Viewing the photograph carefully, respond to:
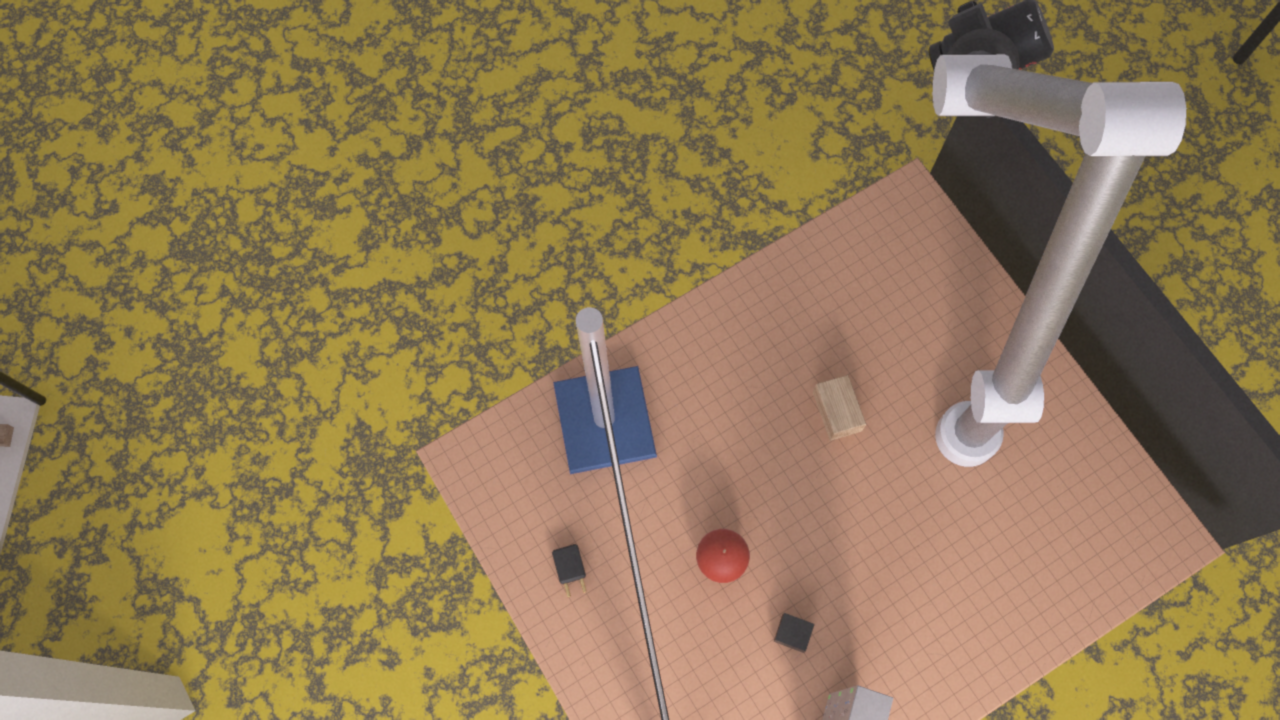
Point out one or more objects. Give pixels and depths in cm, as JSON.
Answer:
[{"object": "charger", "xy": [569, 566], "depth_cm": 136.2}]

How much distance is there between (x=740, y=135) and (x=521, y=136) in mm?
478

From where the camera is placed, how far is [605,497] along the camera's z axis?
140.1 centimetres

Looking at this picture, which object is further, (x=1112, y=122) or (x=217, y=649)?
(x=217, y=649)

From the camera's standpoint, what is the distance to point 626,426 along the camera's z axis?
4.635 feet

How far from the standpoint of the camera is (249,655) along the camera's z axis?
2.22 m

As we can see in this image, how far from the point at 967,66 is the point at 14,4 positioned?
2.41m

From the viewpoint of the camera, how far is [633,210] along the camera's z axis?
98.42 inches

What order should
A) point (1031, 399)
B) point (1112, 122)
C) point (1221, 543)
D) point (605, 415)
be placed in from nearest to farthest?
point (1112, 122) < point (605, 415) < point (1031, 399) < point (1221, 543)

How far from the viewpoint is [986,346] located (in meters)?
1.46

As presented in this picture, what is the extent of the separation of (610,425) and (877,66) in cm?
168.8

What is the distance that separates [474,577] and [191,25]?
142.7cm

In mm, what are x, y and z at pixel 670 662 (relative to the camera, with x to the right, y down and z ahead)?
(35, 346, 1340)

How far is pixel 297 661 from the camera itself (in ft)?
7.27

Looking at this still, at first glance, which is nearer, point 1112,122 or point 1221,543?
point 1112,122

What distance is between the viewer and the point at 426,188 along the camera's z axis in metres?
2.52

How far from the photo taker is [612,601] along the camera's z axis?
1.36m

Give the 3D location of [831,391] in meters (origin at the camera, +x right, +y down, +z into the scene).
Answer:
(0.229, 0.038, 1.403)
